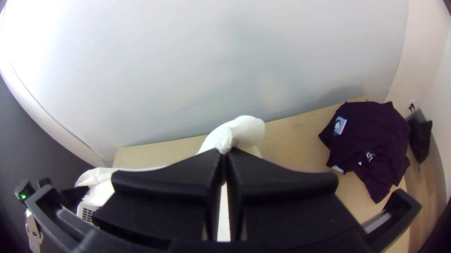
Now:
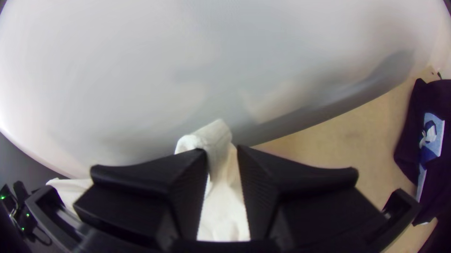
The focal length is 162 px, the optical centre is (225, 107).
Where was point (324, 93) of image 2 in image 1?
[288, 106]
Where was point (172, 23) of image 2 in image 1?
[229, 69]
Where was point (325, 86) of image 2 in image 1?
[288, 102]
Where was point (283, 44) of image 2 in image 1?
[267, 82]
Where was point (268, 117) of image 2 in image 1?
[258, 114]
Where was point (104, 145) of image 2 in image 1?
[155, 120]
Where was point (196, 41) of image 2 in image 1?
[235, 77]
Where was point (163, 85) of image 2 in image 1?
[216, 91]
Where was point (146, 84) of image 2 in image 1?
[208, 89]
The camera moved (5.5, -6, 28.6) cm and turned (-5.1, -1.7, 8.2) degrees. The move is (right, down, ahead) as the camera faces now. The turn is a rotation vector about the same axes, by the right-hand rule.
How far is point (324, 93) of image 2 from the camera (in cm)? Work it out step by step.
Match in image 1: (288, 106)
Lens distortion: too large to triangulate
Depth ≈ 24.6 cm
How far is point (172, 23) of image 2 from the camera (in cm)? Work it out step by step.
Match in image 1: (229, 69)
Lens distortion: too large to triangulate
Depth ≈ 13.5 cm
